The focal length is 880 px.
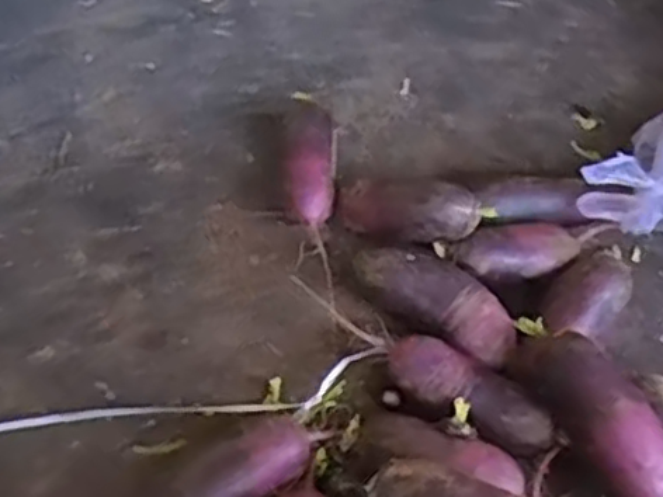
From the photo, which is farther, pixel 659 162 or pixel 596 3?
pixel 596 3

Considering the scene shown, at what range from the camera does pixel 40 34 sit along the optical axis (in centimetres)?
93.8

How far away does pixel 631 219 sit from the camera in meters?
0.78

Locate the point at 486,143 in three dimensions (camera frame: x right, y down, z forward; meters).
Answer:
(0.160, -0.108, 0.907)

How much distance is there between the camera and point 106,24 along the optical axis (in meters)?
0.95

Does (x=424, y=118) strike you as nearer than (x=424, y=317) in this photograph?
No

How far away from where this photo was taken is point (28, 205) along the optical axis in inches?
32.66

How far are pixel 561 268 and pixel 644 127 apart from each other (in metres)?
0.20

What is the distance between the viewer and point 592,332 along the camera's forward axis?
29.15 inches

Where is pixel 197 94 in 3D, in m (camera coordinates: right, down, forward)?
(-0.140, -0.160, 0.911)

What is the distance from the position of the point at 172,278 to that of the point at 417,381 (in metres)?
0.25

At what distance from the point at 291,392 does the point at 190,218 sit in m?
0.20

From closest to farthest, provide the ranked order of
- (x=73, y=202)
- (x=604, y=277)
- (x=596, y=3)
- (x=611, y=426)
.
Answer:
(x=611, y=426) < (x=604, y=277) < (x=73, y=202) < (x=596, y=3)

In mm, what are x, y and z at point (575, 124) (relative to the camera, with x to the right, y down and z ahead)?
(255, -130, 919)

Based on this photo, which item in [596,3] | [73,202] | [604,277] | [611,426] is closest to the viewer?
[611,426]

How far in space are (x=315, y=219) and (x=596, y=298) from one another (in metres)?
0.25

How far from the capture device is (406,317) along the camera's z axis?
77.8cm

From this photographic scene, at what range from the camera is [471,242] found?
0.78 m

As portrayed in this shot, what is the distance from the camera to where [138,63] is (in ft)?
3.04

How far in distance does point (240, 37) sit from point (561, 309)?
462 millimetres

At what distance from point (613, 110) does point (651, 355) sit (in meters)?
0.29

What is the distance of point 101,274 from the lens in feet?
2.61
